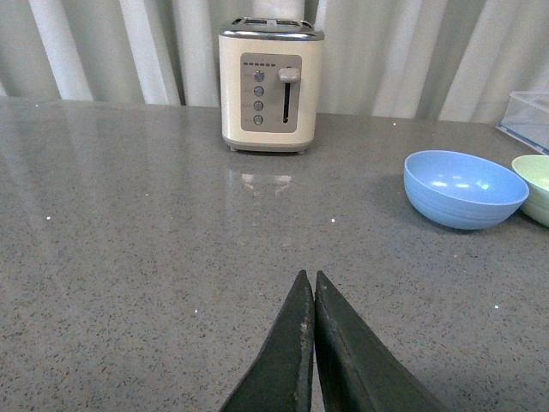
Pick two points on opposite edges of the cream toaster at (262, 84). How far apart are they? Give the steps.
Actual size: about 14.3 cm
Endpoints: (220, 82), (319, 87)
Size in the image = sqrt((319 - 220)^2 + (87 - 82)^2) = 99 px
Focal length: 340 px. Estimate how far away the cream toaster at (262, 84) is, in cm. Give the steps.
Distance from the camera = focal length * actual size / size in the image = 340 * 14.3 / 99 = 49.1 cm
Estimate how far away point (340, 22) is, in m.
0.660
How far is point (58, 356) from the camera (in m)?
0.241
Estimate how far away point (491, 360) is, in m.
0.252
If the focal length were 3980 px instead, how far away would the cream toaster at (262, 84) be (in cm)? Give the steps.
Distance from the camera = focal length * actual size / size in the image = 3980 * 14.3 / 99 = 574.9 cm
